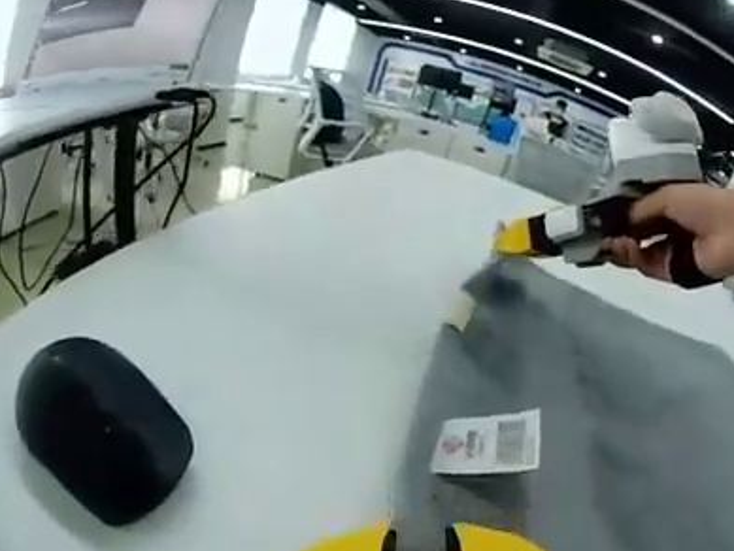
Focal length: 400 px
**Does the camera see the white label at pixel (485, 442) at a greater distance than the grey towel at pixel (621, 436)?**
nope

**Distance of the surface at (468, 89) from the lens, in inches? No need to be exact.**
211 inches

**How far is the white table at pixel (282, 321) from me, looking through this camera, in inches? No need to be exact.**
10 inches

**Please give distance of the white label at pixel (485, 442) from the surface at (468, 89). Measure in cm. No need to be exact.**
608 centimeters

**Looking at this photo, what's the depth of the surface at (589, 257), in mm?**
263 millimeters

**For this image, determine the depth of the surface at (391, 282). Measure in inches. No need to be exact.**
13 inches

